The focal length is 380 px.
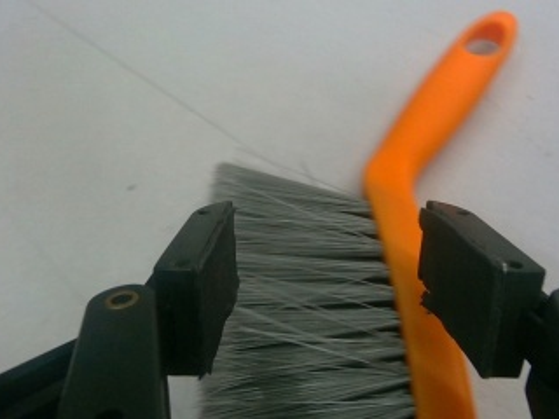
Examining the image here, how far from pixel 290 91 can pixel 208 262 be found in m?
0.132

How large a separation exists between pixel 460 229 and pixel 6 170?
0.206 m

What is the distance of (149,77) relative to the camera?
20.5cm

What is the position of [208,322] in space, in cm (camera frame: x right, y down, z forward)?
(-1.4, 2.2, 7.4)

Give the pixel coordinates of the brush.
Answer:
(397, 254)

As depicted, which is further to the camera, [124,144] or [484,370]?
[124,144]

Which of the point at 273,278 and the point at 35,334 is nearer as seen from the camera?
the point at 273,278

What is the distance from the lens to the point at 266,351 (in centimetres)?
11.2

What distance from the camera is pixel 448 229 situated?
8.3 centimetres

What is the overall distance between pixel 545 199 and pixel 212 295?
13.5 cm

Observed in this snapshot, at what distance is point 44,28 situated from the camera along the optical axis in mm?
239

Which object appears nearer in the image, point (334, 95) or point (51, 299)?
point (51, 299)

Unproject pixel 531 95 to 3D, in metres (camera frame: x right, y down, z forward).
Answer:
(0.113, -0.051, 0.165)

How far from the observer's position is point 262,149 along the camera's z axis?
6.78 inches

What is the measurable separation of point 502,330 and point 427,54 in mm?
157

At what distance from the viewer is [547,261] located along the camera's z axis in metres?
0.132

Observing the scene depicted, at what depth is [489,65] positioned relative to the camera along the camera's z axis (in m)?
0.168

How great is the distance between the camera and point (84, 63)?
21.8 centimetres
